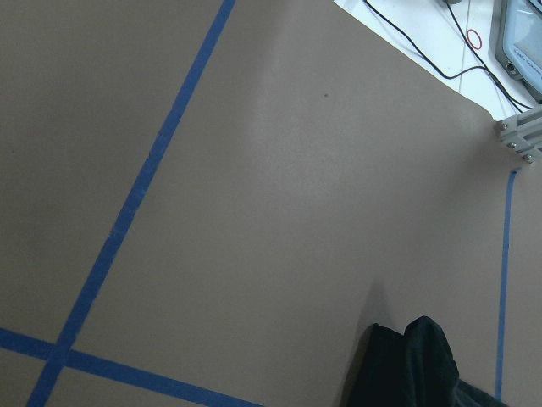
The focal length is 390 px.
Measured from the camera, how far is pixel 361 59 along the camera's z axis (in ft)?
1.389

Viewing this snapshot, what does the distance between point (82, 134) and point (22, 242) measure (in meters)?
0.082

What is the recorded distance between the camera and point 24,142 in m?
0.256

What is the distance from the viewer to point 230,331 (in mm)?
289

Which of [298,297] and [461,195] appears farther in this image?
[461,195]

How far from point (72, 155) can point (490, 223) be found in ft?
1.438

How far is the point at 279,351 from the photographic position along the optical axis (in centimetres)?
30.2

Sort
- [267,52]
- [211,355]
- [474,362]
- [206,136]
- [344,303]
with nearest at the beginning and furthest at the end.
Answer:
[211,355]
[206,136]
[344,303]
[267,52]
[474,362]

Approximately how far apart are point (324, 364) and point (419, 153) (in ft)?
0.811

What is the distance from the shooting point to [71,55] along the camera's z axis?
0.929 ft

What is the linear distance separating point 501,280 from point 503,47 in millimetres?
516

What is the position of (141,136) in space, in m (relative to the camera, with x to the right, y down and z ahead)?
(-0.097, -0.052, 0.293)

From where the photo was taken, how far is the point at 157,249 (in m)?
0.279

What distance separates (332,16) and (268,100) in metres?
0.141

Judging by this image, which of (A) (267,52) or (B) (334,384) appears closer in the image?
(B) (334,384)

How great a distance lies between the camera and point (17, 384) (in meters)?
0.225

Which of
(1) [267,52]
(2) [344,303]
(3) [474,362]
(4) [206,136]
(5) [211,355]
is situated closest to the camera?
(5) [211,355]

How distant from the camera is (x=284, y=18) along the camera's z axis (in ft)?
1.269

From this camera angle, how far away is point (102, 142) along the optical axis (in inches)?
10.98

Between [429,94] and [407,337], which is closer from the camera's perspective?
[407,337]

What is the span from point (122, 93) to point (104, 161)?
5.6cm

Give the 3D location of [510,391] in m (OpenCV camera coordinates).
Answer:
(0.249, 0.193, 0.407)

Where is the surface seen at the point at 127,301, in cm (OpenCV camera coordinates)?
(-9.6, 6.4, 26.2)
